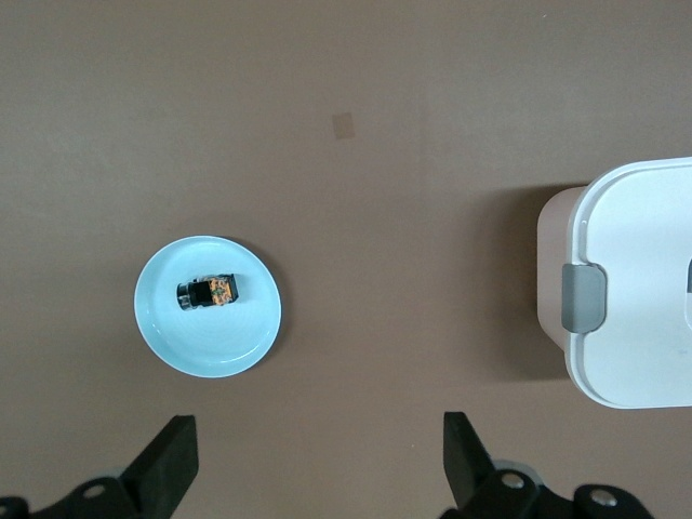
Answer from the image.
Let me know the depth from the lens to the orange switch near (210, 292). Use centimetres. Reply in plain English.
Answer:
The orange switch near (210, 292) sits about 50.9cm away.
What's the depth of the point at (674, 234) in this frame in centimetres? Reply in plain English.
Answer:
Roughly 37.2cm from the viewpoint.
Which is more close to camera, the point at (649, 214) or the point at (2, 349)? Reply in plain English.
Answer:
It looks like the point at (649, 214) is nearer.
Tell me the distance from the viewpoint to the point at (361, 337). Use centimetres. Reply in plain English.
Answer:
Estimated at 55.2cm.
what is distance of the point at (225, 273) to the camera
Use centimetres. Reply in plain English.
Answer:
53.4cm or so.
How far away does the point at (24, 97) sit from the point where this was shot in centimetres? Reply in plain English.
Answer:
About 50.5cm from the camera.
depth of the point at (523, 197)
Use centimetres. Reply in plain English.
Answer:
Roughly 51.9cm from the viewpoint.
